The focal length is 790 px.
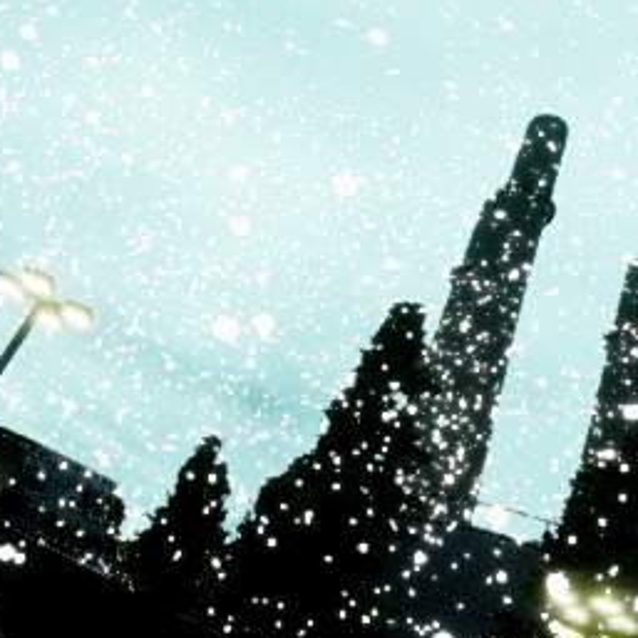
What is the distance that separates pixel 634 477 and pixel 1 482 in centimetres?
1931

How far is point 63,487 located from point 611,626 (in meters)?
18.0

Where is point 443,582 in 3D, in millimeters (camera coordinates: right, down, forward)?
(4756, 10070, 30763)

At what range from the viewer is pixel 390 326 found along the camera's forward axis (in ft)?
99.5

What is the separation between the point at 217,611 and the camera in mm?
28787

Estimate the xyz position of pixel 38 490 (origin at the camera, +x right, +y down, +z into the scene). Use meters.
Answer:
(-8.60, 5.24, 24.54)

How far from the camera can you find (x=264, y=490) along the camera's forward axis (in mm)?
30777

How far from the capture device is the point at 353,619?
2640 cm

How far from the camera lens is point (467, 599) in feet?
98.6

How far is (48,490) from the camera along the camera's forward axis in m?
25.6

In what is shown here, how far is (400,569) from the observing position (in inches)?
1259

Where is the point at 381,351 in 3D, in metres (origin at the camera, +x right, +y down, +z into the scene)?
(2.35, 1.21, 30.19)

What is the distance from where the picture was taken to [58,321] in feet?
64.6

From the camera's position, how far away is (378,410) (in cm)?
3038
